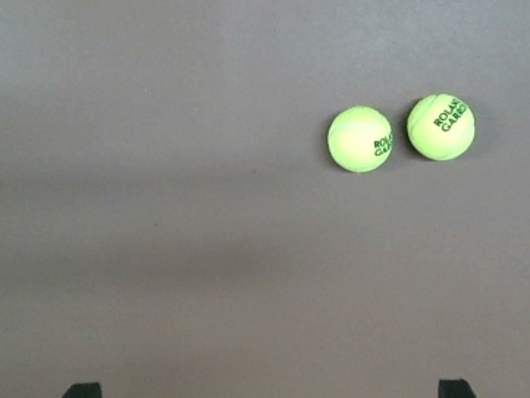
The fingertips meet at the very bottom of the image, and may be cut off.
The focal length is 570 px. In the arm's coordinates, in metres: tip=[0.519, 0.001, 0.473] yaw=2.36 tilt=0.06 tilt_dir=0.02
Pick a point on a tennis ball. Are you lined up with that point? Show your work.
Tennis ball: pixel (358, 134)
Going straight down, the gripper lands at: (313, 169)
Gap right in the image ~ 0.048 m
Gap up in the image ~ 0.042 m
Image right, in the arm's axes = (cos(yaw), sin(yaw)) = (cos(2.36), sin(2.36)) = (-0.710, 0.704)
Image up, in the arm's axes = (-sin(yaw), cos(yaw)) = (-0.704, -0.710)
Move = gap right * image right + gap up * image up = 0.048 * (-0.710, 0.704) + 0.042 * (-0.704, -0.710) = (-0.064, 0.004) m
Goal = tip + move = (0.519, 0.001) + (-0.064, 0.004) = (0.455, 0.005) m
Distance to move = sqrt((-0.064)**2 + 0.004**2) = 0.064 m
Lined up (within 0.02 m)? 0.064 >= 0.02, so no
